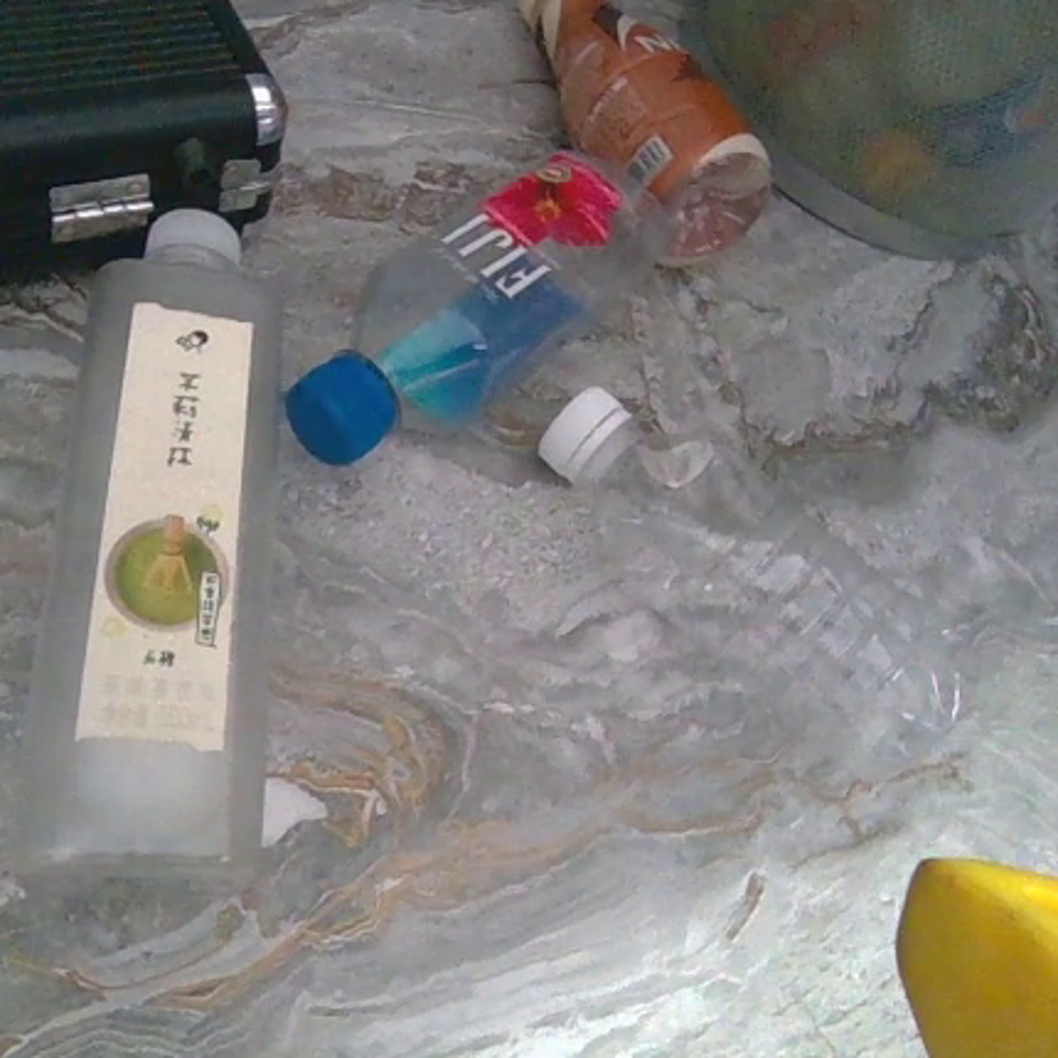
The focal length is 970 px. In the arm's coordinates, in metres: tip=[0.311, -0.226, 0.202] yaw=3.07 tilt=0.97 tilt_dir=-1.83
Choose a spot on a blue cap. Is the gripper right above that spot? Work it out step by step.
Blue cap: pixel (343, 409)
Going straight down, the gripper lands at: (231, 1016)
Gap right in the picture: about 0.013 m
Gap up in the picture: about 0.163 m
Picture right, in the arm's axes = (cos(yaw), sin(yaw)) = (cos(3.07), sin(3.07)) = (-0.997, 0.072)
Picture up, in the arm's axes = (-sin(yaw), cos(yaw)) = (-0.072, -0.997)
Move = gap right * picture right + gap up * picture up = 0.013 * (-0.997, 0.072) + 0.163 * (-0.072, -0.997) = (-0.025, -0.162) m
New position = tip + move = (0.311, -0.226) + (-0.025, -0.162) = (0.286, -0.388) m
Length of the move = sqrt((-0.025)^2 + (-0.162)^2) = 0.164 m
Lined up (within 0.02 m)? 0.164 >= 0.02, so no
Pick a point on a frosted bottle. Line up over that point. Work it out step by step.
Frosted bottle: pixel (151, 581)
Going straight down, the gripper lands at: (231, 1016)
Gap right in the picture: about -0.034 m
Gap up in the picture: about 0.092 m
Picture right, in the arm's axes = (cos(yaw), sin(yaw)) = (cos(3.07), sin(3.07)) = (-0.997, 0.072)
Picture up, in the arm's axes = (-sin(yaw), cos(yaw)) = (-0.072, -0.997)
Move = gap right * picture right + gap up * picture up = -0.034 * (-0.997, 0.072) + 0.092 * (-0.072, -0.997) = (0.027, -0.094) m
New position = tip + move = (0.311, -0.226) + (0.027, -0.094) = (0.338, -0.320) m
Length of the move = sqrt(0.027^2 + (-0.094)^2) = 0.098 m
Lined up already (within 0.02 m)? 0.098 >= 0.02, so no
